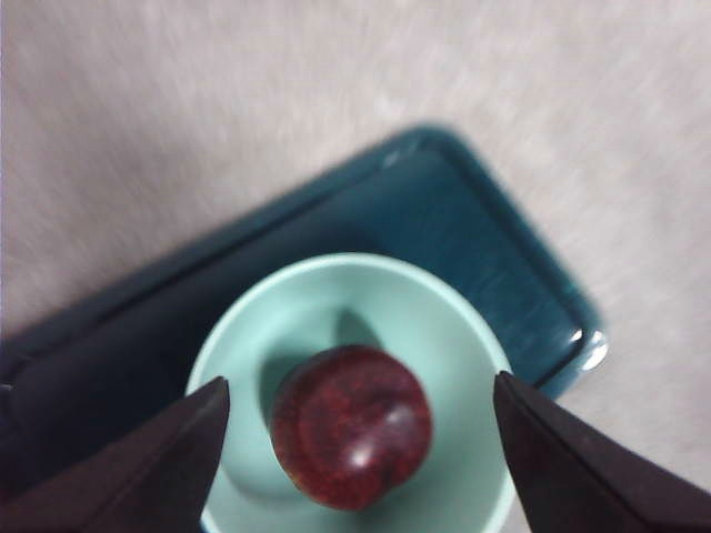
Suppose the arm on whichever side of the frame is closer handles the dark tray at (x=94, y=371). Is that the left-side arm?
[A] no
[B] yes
[B] yes
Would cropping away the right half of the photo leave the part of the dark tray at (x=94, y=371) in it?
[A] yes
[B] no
[A] yes
